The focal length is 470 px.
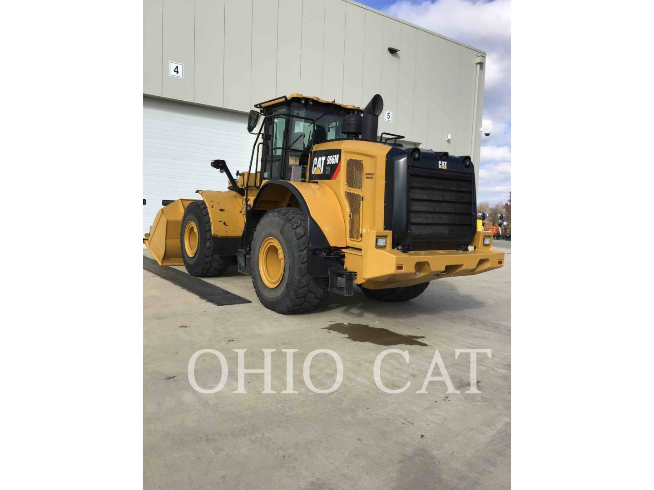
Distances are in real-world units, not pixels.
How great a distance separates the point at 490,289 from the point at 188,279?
5311 millimetres

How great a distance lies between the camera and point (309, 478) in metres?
2.35

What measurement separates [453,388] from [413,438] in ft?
3.09

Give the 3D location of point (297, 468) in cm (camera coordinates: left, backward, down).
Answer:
(16, -243, 117)

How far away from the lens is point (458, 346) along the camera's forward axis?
4.75 metres

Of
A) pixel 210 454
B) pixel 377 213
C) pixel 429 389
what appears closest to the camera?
pixel 210 454

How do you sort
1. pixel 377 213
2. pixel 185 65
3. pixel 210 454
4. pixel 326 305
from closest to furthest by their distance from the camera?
pixel 210 454 → pixel 377 213 → pixel 326 305 → pixel 185 65

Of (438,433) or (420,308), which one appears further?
(420,308)

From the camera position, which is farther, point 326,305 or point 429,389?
point 326,305

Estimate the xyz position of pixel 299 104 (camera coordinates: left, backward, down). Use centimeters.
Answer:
(37, -638, -192)

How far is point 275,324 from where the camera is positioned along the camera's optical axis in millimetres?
5180

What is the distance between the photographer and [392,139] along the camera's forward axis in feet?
20.2

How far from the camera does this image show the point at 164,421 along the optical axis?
9.50ft

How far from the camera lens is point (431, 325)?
555 centimetres

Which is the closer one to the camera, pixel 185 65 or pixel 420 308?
pixel 420 308

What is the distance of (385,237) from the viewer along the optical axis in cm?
485

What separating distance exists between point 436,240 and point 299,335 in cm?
188

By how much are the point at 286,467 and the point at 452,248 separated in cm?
370

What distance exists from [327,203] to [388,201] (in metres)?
0.77

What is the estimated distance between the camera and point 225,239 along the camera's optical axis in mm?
7730

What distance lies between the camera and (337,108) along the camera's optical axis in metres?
6.57

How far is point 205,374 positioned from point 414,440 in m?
1.71

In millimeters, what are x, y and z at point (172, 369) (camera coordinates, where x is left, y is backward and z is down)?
(1240, -3742, 1003)
